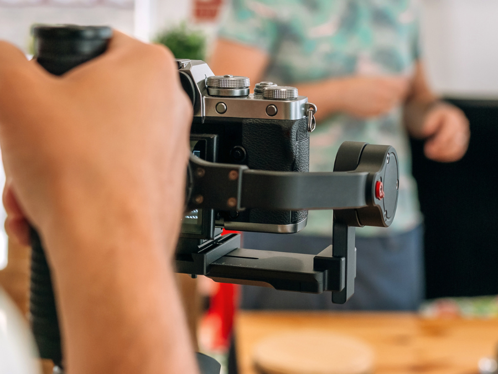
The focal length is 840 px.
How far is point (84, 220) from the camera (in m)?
0.323
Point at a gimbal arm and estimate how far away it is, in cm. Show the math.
Position in the image: (293, 192)
Edges: (177, 259), (396, 192)
Size in the image = √((396 − 177)² + (259 − 192)²) = 229 px
Physical size ≈ 11.0 cm
Depth = focal length × physical size ÷ size in the image = 840 × 11.0 ÷ 229 = 40.3 cm
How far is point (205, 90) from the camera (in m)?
0.400
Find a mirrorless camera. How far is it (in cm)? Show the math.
Position in the image: (245, 141)
Edges: (235, 76), (260, 231)
Size in the image = √((260 − 235)² + (231 − 76)²) = 157 px
Physical size ≈ 7.6 cm
Depth = focal length × physical size ÷ size in the image = 840 × 7.6 ÷ 157 = 40.7 cm
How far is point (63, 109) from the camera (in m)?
0.323
